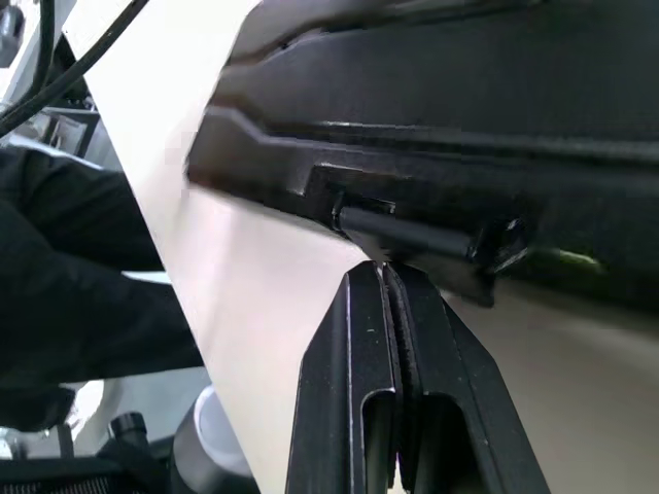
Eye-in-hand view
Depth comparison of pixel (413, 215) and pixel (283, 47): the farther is pixel (283, 47).
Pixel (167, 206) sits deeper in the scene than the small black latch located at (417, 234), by 12.6 cm.
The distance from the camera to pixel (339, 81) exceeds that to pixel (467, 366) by 4.0 cm.
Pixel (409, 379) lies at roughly 6.2 cm from the camera.
